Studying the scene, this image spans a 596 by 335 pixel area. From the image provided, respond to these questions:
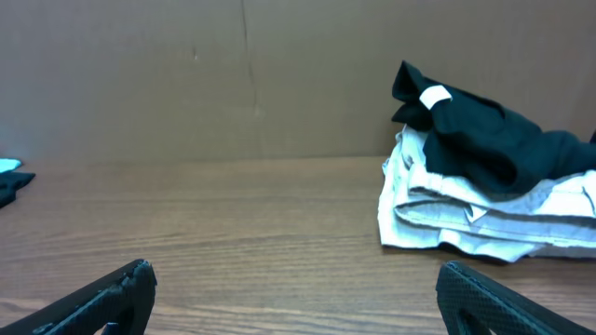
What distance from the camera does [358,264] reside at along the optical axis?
0.349 meters

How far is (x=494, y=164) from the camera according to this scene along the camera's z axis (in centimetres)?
29.9

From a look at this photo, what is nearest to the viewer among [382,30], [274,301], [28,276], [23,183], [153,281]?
[153,281]

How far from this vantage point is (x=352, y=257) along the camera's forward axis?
1.183 ft

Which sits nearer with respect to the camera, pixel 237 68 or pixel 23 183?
pixel 237 68

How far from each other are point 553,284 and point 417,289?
0.450 ft

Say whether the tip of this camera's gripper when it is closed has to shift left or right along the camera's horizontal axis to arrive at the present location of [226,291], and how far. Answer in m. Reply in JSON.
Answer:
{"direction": "left", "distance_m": 0.074}

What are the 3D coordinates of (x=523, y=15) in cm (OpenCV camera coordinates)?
(37.1, -24.5, 48.5)

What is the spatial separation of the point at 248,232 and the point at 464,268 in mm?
359

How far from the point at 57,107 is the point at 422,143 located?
0.709m

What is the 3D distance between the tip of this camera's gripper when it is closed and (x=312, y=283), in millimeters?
253

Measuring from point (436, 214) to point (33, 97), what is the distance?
2.547 feet

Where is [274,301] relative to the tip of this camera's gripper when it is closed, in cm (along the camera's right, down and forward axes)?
(-2.1, 10.5, 21.6)

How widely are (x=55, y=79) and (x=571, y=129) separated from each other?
1.018 metres

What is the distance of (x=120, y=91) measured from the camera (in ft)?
1.956

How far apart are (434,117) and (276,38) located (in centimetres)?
31.1

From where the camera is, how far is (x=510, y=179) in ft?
0.964

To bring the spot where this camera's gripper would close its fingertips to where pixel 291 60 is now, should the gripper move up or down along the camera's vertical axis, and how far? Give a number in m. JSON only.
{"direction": "up", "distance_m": 0.226}

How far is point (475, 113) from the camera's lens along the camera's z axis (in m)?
0.344

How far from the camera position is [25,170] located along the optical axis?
2.234 feet

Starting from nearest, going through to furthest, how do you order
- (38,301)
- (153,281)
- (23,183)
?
(153,281), (38,301), (23,183)

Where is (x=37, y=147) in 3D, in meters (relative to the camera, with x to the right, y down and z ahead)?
(-0.586, -0.042, 0.680)

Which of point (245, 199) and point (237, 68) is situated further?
point (237, 68)

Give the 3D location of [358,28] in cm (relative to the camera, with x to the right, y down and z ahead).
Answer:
(10.8, -23.3, 50.9)

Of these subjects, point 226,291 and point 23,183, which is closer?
point 226,291

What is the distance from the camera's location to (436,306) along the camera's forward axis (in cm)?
29.1

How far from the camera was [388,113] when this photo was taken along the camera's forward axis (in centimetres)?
58.3
